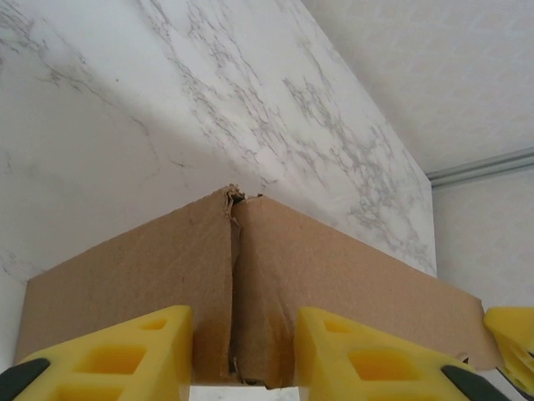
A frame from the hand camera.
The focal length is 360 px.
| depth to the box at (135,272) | 126 mm |
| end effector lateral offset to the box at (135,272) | 40 mm left |
